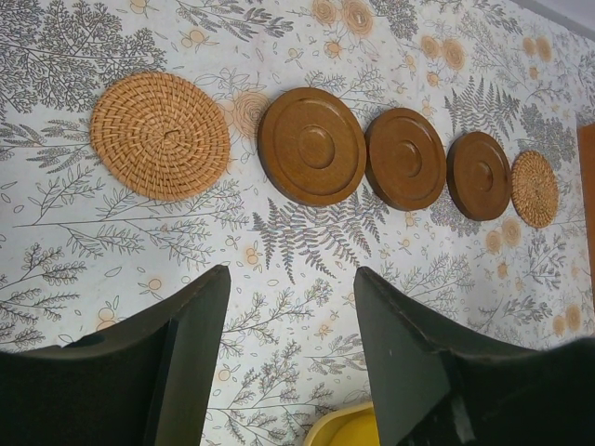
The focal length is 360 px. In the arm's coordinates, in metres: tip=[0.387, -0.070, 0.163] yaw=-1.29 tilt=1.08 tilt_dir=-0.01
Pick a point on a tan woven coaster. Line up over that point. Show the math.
Tan woven coaster: pixel (160, 134)
Going straight down, the gripper lands at: (202, 274)
Offset right in the image ≈ -0.037 m
Offset up in the image ≈ 0.104 m
Image right, in the arm's axes = (cos(yaw), sin(yaw)) = (cos(-1.29), sin(-1.29)) = (0.277, -0.961)
Image up, in the arm's axes = (-sin(yaw), cos(yaw)) = (0.961, 0.277)
Move = offset right × image right + offset up × image up = -0.037 × (0.277, -0.961) + 0.104 × (0.961, 0.277) = (0.090, 0.064) m
Target = tip + move = (0.387, -0.070) + (0.090, 0.064) = (0.477, -0.006) m
Length of the move = √(0.090² + 0.064²) = 0.110 m
Lined up already (within 0.02 m)? 0.110 ≥ 0.02, so no
